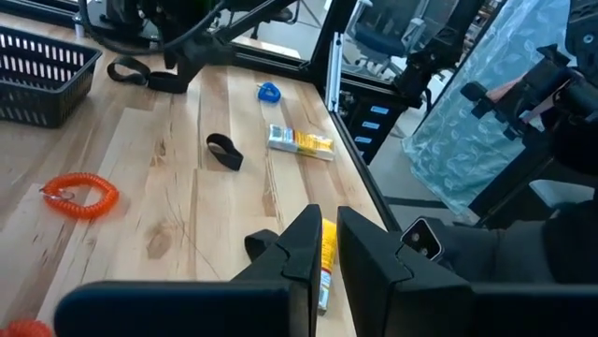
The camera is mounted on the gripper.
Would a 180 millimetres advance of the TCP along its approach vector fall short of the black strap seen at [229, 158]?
yep
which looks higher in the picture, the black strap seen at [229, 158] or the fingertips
the black strap seen at [229, 158]
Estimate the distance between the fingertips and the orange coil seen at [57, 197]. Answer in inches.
roughly 10.2 inches
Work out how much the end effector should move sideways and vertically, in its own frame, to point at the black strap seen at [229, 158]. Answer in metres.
0.094 metres left and 0.052 metres down
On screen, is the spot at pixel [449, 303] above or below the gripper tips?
below
